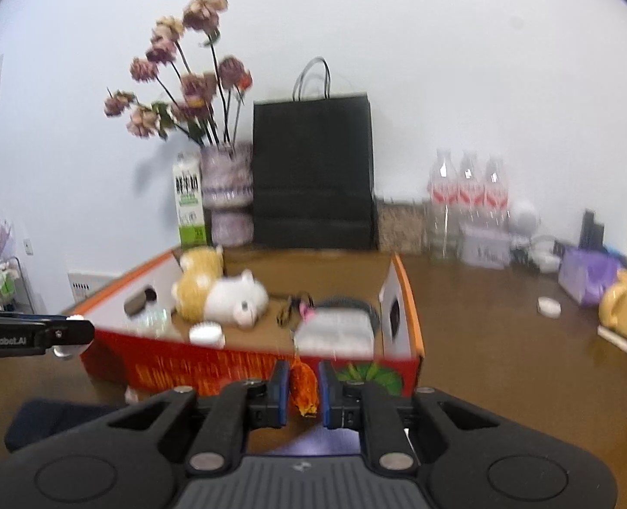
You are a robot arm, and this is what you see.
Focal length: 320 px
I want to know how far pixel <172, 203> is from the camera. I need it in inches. Approx. 34.9 inches.
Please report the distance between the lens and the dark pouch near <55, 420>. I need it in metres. Approx. 0.175 metres.
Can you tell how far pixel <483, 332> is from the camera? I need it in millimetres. Approx. 352 millimetres.
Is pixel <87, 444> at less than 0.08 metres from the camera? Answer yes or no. Yes.
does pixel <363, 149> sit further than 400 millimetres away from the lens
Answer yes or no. Yes.
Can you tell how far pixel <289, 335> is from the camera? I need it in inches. Approx. 14.3 inches.
